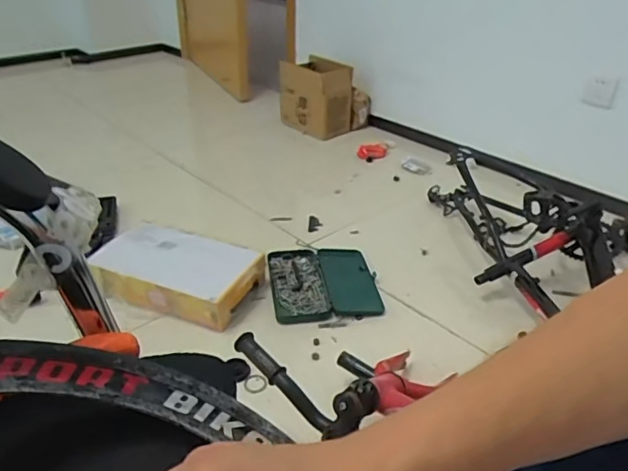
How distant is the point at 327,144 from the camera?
2059 millimetres

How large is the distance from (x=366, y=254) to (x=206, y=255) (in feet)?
1.35

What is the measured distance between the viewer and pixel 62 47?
2.46m

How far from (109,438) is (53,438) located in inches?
1.32

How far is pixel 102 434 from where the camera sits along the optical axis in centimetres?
35.0

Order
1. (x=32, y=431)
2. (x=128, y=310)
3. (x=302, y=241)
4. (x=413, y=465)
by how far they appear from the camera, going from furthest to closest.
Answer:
(x=302, y=241)
(x=128, y=310)
(x=32, y=431)
(x=413, y=465)

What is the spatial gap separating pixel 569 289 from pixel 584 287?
36 millimetres

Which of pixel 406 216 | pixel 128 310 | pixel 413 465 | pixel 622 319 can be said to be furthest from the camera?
pixel 406 216

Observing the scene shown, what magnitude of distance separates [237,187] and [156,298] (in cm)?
87.3

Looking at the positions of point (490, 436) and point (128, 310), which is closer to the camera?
point (490, 436)

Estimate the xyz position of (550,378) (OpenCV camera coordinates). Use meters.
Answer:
(0.112, 0.068, 0.250)

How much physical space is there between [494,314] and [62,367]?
1005 millimetres

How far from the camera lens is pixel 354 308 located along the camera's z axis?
1173 millimetres

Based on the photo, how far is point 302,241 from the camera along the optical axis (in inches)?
55.49

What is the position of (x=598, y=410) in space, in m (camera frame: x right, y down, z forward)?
(0.134, 0.082, 0.248)

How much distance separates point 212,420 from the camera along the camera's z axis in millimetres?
355

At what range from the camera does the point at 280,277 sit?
1259 millimetres

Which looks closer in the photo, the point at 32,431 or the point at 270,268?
the point at 32,431

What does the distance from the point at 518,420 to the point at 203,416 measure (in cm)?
20.6

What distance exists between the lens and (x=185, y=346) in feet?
3.55

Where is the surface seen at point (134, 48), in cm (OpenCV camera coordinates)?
(-91.6, -95.4, 269.0)

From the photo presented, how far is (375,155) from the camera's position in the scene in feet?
6.19

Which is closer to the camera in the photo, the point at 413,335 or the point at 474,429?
the point at 474,429
